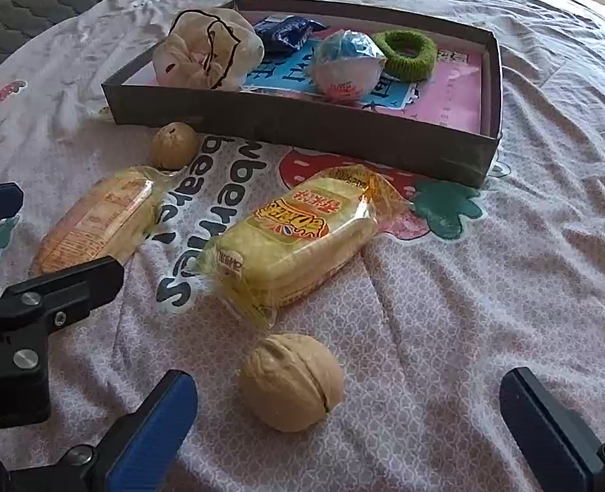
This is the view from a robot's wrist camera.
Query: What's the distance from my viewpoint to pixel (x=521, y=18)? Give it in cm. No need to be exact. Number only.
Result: 45
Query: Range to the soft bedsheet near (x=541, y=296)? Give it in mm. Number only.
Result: 154
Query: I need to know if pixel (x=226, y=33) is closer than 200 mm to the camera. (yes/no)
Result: No.
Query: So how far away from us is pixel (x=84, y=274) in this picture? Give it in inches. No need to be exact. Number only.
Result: 5
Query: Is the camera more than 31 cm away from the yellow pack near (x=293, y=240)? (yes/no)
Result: No.
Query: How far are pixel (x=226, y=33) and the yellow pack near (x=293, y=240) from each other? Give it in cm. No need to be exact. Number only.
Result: 22
